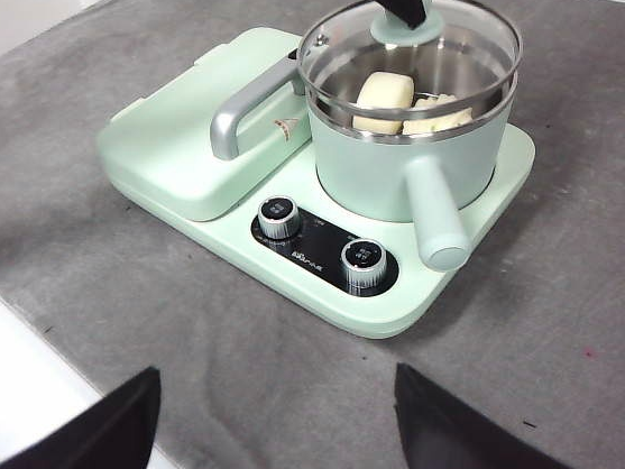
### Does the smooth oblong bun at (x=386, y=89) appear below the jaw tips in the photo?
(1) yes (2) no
2

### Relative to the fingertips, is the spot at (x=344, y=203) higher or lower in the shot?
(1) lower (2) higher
2

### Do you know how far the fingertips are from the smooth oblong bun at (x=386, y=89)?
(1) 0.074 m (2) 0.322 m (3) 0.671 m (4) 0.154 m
2

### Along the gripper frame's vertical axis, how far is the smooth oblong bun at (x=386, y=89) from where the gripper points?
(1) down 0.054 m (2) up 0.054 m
2

